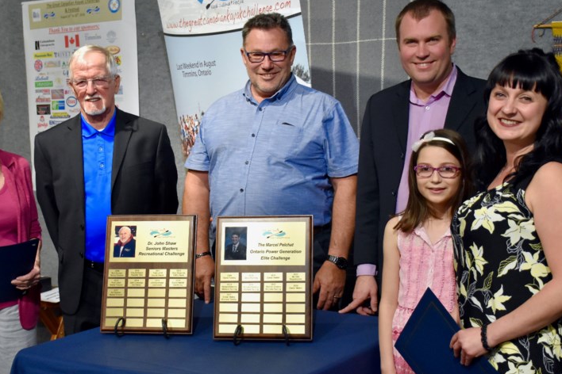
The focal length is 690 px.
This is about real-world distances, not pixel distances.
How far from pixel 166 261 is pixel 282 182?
0.63 meters

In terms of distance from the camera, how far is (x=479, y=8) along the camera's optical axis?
118 inches

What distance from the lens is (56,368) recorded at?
1560 millimetres

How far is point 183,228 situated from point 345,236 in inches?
26.4

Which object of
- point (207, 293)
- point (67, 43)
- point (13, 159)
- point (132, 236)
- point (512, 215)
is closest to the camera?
point (512, 215)

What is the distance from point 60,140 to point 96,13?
1.72m

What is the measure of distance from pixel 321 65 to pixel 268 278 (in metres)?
1.78

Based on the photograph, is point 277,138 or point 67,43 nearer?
point 277,138

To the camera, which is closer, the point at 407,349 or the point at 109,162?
the point at 407,349

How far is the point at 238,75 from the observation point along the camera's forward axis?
131 inches

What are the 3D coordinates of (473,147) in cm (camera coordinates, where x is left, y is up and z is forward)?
(-56, 11, 204)

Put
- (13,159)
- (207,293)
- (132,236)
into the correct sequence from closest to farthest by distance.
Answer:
1. (132,236)
2. (207,293)
3. (13,159)

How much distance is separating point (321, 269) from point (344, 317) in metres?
0.25

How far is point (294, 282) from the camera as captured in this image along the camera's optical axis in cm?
170

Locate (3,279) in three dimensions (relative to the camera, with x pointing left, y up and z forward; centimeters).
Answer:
(97, -32, 237)

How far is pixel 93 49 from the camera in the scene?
8.01 feet

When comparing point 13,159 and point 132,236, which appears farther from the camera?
point 13,159

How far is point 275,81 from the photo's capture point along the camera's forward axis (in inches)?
91.6

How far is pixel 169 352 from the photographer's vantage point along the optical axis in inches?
62.7

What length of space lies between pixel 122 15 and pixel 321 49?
1.31 m

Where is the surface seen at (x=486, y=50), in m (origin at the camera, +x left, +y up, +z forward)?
(-0.88, 0.58, 3.01)

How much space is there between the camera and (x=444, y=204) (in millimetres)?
1786

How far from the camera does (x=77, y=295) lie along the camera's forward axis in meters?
2.43
